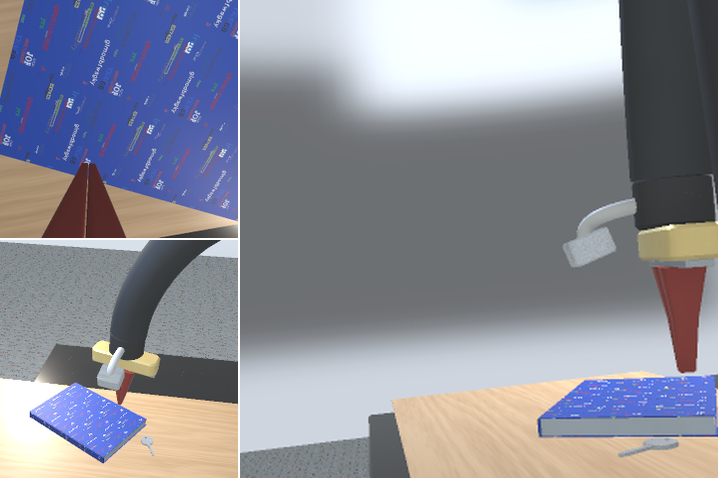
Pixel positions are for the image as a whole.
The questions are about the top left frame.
Tell me if the book at (174, 68) is beyond 6 centimetres from the camera. Return a boolean.
=> true
The point at (93, 42) and the point at (212, 188): how much farther off is the second one?
=> The additional distance from the camera to the point at (212, 188), beyond the point at (93, 42), is 4.8 centimetres.
does the point at (213, 188) sit closer to the lens than the point at (47, 103) does
Return a boolean.
=> false
Please tell me the depth of the point at (183, 14) as seen from the camera.
=> From the viewpoint of this photo, the point at (183, 14) is 12.5 centimetres away.
please estimate depth for the point at (124, 35)
=> The depth at the point at (124, 35) is 12.4 centimetres.
So how far away from us is the point at (16, 43) in this picture?
=> The point at (16, 43) lies at roughly 11.6 centimetres from the camera.
